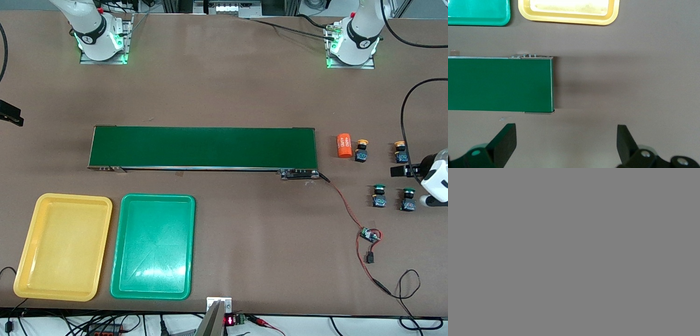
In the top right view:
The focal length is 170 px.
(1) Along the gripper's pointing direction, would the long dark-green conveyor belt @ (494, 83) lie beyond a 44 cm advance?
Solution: no
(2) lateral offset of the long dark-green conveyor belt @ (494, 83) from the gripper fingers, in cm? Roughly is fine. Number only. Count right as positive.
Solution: -22
